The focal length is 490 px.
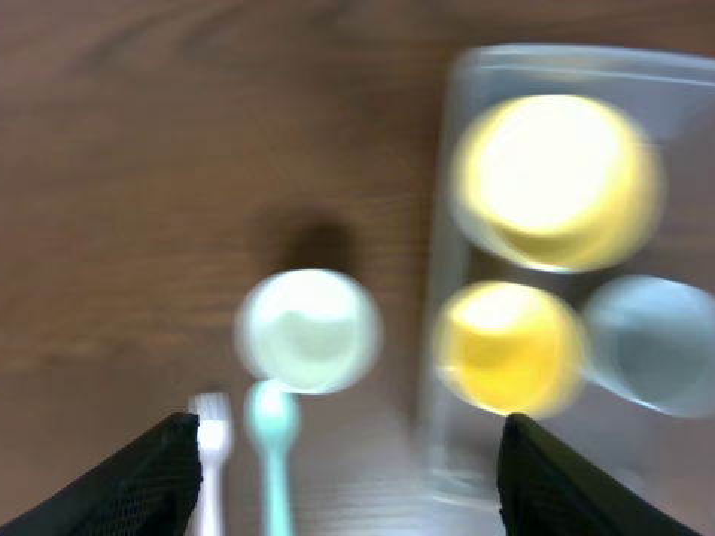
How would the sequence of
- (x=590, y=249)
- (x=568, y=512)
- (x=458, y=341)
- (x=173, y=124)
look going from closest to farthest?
(x=568, y=512), (x=458, y=341), (x=590, y=249), (x=173, y=124)

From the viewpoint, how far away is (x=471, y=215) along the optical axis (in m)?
0.368

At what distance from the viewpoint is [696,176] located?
37.9 centimetres

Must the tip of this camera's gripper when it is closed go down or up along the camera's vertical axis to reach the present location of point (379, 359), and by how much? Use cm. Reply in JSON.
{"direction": "down", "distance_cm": 3.6}

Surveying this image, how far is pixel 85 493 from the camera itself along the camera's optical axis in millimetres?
64

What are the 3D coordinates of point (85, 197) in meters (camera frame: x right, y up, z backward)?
(-0.226, 0.059, -0.394)

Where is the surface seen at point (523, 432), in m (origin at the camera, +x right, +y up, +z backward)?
(0.029, -0.028, -0.084)

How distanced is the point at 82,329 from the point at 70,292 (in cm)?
3.2

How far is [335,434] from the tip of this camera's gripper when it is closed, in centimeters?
28.7

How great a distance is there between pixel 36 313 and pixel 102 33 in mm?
246

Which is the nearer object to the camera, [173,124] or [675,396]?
[675,396]

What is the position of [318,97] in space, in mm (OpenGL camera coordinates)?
(-33, 140, -396)

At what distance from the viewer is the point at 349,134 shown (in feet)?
1.285

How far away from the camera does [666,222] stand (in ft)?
1.233

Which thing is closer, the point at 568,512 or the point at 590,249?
the point at 568,512

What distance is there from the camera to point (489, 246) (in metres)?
0.377

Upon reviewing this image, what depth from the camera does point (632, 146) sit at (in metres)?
0.382

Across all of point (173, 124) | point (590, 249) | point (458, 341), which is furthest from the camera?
point (173, 124)

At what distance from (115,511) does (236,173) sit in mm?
349

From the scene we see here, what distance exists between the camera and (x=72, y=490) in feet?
0.212

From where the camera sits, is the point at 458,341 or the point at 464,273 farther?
the point at 464,273

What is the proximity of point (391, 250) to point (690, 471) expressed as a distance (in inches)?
10.65

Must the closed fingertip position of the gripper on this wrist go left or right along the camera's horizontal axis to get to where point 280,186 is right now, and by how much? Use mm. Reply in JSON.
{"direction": "left", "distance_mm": 58}

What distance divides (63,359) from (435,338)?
29.7 centimetres

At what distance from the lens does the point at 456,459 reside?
1.187ft

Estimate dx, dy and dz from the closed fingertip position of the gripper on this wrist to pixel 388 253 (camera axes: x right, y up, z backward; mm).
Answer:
(28, 45, -285)

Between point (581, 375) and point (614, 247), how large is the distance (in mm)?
99
